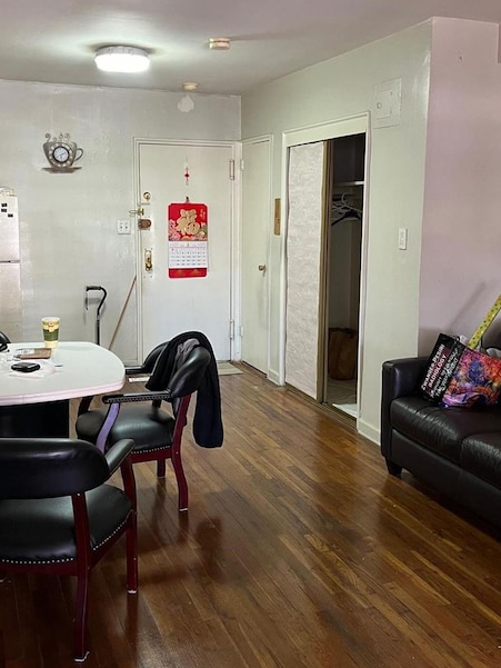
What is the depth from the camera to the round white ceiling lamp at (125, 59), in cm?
430.5
